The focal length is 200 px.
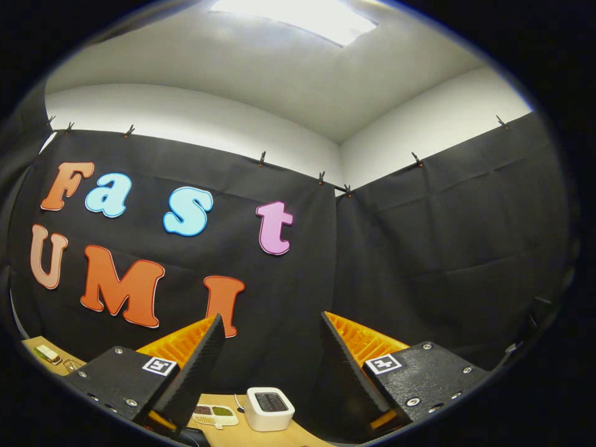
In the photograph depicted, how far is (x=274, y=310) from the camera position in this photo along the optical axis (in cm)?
76.0

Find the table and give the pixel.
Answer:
[275,437]

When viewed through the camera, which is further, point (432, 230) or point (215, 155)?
point (215, 155)

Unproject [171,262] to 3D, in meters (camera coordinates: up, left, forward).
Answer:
(-0.160, 0.449, 0.590)

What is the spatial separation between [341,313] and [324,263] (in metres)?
0.297

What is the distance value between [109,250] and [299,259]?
0.804 metres

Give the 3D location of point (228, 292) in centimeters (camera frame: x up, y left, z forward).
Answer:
(-30.2, 25.8, 68.2)

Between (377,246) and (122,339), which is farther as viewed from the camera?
(377,246)

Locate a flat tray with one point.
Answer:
(214, 414)

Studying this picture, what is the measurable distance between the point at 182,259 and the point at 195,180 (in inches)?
15.39

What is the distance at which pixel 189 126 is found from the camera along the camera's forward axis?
1.469 meters

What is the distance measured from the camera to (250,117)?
6.053 ft

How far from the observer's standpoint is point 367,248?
0.884 metres

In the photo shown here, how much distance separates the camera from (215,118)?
1621 millimetres

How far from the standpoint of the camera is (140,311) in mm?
478

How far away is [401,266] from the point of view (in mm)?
702

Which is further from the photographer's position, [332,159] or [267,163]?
[332,159]

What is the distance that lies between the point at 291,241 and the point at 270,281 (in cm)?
22.3

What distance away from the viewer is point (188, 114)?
57.44 inches
